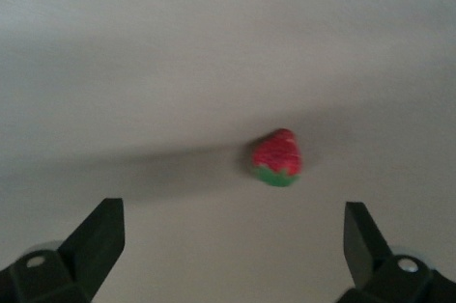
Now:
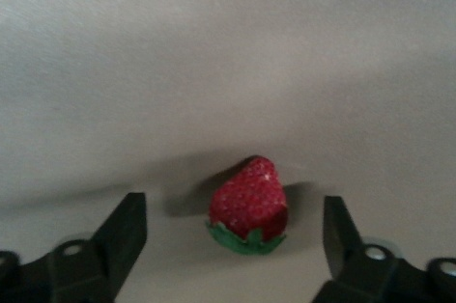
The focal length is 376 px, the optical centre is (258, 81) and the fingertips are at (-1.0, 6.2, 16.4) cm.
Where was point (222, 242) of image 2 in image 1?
[254, 177]
